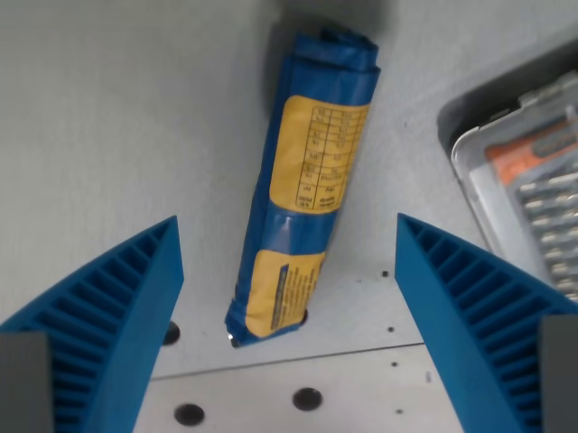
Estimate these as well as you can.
> From this vantage point, how far off is the blue bag at (305, 185)?
about 22.8 cm
> Going by depth from the camera, is the surface at (354, 390) the nearer one relative to the surface at (83, 110)? Reply YES or NO.
NO
> Tell me the distance from the viewpoint to the surface at (322, 102).
about 21.4 cm
> Work out how far the surface at (248, 291) is from the camera's viewpoint.
about 25.6 cm
> Not the pixel distance, the real one: how far is the surface at (261, 299) from the blue bag at (305, 185)?
about 6.2 cm
> Can you tell how far the surface at (53, 220) is from the camera?
about 26.6 cm
